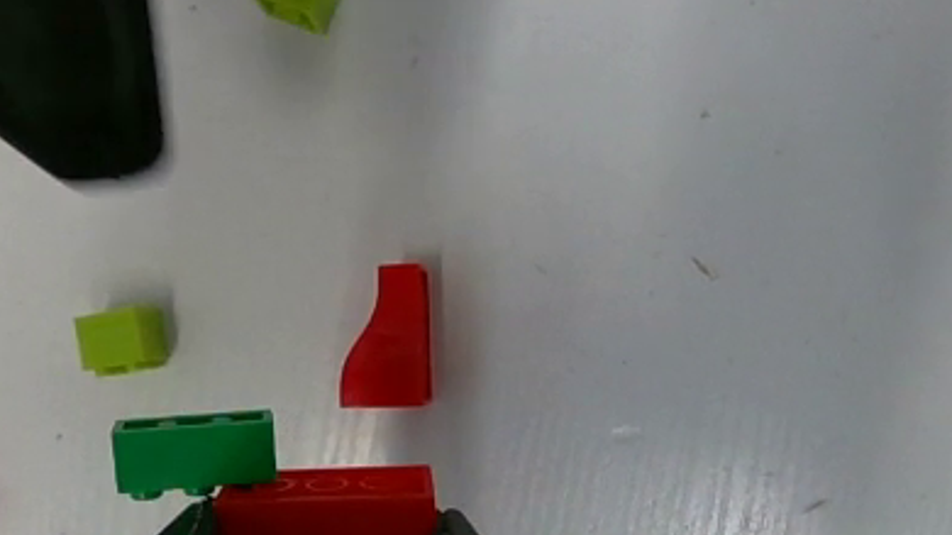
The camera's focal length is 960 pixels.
What depth does the camera see the red arched lego seen at column 386, row 370 at, in inches?
Looks like 8.4 inches.

From this photo, how wide is the red arched lego seen at column 386, row 370, in inches?
Roughly 0.6 inches.

longest dimension the red arched lego seen at column 386, row 370
Give it in inches.
1.2 inches, roughly.

